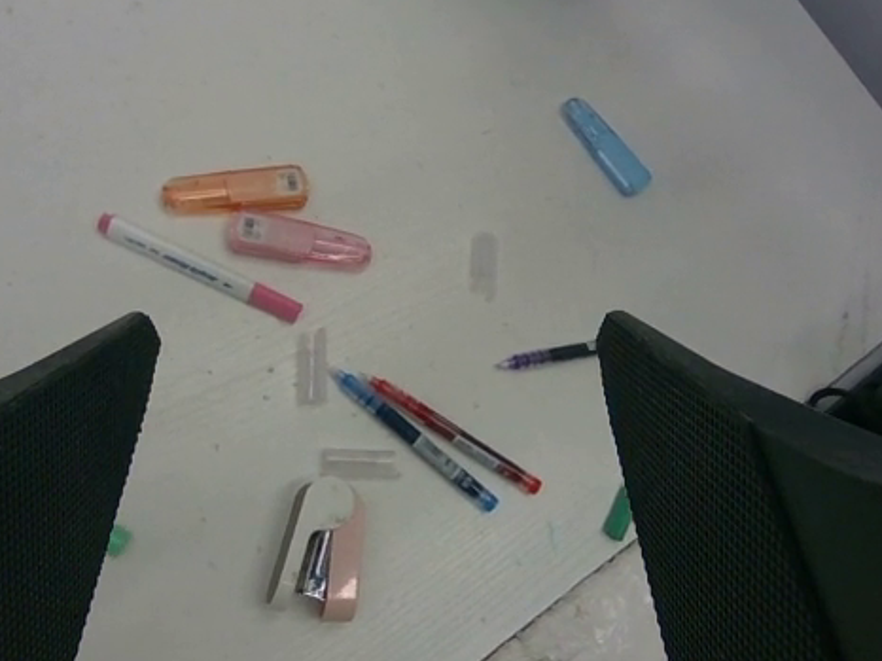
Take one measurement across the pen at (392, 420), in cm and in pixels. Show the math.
Actual span ≈ 11.7 cm
Edges: (334, 370), (493, 507)
Span in pixels = √((493 − 334)² + (507 − 370)²) = 210 px
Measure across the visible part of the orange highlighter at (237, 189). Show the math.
Actual span ≈ 8.4 cm
Edges: (161, 193), (307, 186)
Span in pixels = √((307 − 161)² + (193 − 186)²) = 146 px
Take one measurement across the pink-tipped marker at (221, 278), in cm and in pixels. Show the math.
Actual span ≈ 12.1 cm
Edges: (99, 221), (298, 314)
Span in pixels = √((298 − 99)² + (314 − 221)²) = 220 px
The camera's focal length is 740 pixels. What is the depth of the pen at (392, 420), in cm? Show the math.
Distance = focal length × actual span / span in pixels = 740 × 11.7 / 210 = 41.2 cm
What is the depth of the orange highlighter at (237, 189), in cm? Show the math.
Distance = focal length × actual span / span in pixels = 740 × 8.4 / 146 = 42.6 cm
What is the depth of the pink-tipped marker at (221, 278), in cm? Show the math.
Distance = focal length × actual span / span in pixels = 740 × 12.1 / 220 = 40.7 cm
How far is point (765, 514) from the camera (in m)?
0.083
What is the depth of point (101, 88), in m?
0.446
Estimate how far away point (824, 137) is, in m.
0.637
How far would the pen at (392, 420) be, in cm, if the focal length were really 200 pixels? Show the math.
Distance = focal length × actual span / span in pixels = 200 × 11.7 / 210 = 11.1 cm
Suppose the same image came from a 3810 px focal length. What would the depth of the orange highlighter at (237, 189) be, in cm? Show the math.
Distance = focal length × actual span / span in pixels = 3810 × 8.4 / 146 = 219.2 cm
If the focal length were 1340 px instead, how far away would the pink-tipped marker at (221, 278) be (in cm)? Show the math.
Distance = focal length × actual span / span in pixels = 1340 × 12.1 / 220 = 73.7 cm
